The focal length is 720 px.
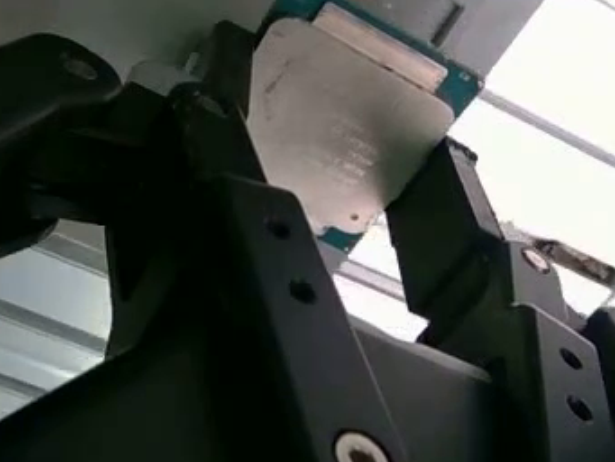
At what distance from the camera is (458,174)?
0.14m

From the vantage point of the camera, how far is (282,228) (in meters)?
0.09

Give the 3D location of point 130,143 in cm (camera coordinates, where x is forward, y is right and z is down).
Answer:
(10.6, -2.7, -1.3)

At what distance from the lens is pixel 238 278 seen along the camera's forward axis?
8.0 cm

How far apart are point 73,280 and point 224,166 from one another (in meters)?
0.17

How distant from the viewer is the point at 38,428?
0.06 m

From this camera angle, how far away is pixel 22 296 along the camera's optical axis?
260 millimetres

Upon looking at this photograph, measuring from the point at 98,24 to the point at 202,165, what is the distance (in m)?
0.11

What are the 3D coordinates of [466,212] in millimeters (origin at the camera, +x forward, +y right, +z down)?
(136, 30, -4)

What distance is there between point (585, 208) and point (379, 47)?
12.2 cm

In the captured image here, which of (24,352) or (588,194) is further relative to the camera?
(24,352)

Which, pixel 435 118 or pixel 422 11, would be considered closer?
pixel 435 118

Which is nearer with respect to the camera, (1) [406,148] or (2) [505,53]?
(1) [406,148]

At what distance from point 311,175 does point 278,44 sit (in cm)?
3.1

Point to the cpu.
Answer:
[348,121]

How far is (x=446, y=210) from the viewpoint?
0.14 m

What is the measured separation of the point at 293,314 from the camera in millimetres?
77

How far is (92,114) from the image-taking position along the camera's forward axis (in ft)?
0.34
